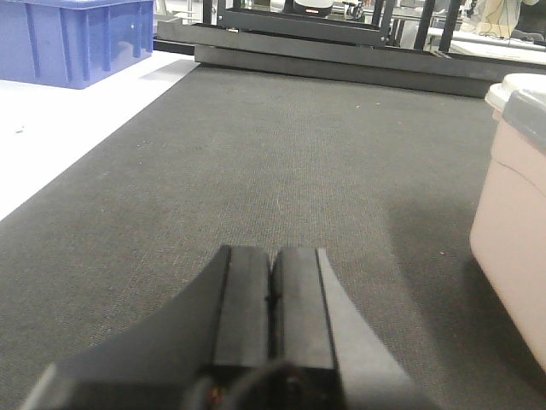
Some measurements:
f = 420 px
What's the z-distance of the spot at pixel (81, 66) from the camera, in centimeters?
80 cm

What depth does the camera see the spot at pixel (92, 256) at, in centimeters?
33 cm

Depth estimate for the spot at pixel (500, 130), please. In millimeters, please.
316 mm

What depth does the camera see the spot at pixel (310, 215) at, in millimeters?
417 mm

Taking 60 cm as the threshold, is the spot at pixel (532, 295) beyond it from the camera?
Nope

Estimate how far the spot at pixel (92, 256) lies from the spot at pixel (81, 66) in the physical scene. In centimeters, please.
58 cm

